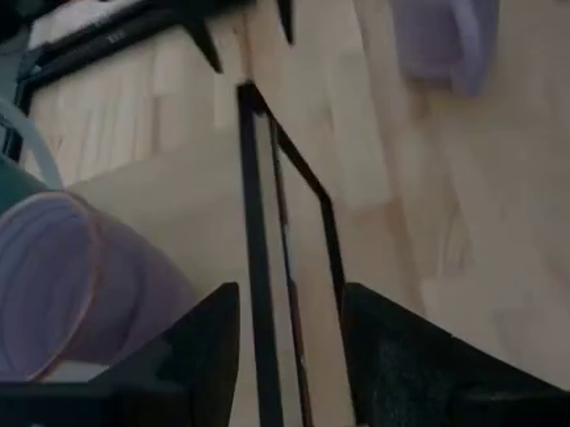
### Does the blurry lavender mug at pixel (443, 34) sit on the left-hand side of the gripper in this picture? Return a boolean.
false

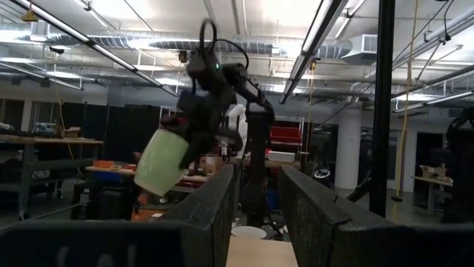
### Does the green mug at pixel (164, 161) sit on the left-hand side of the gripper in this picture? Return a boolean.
true

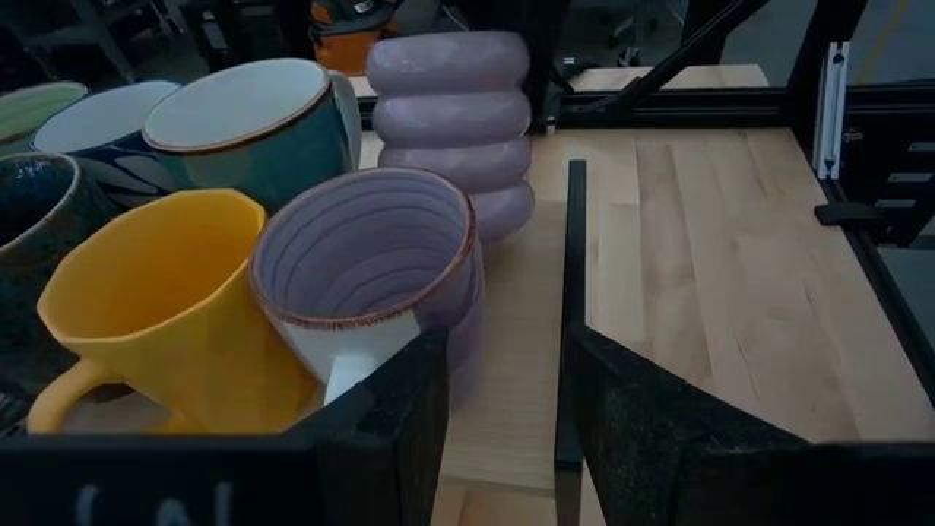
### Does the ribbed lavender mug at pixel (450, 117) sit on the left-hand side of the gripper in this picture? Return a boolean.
true

